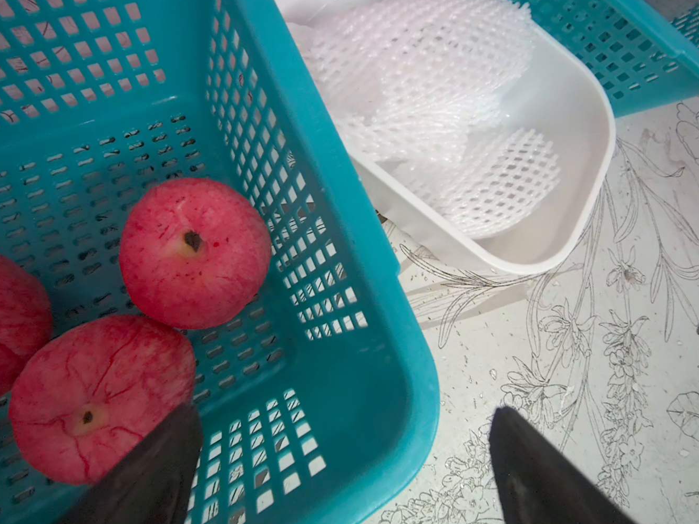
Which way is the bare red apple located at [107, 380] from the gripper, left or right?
left

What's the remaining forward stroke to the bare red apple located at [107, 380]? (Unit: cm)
3.9 centimeters

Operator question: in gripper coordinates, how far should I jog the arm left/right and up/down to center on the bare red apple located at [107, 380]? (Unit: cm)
left 9.7 centimeters and down 2.9 centimeters

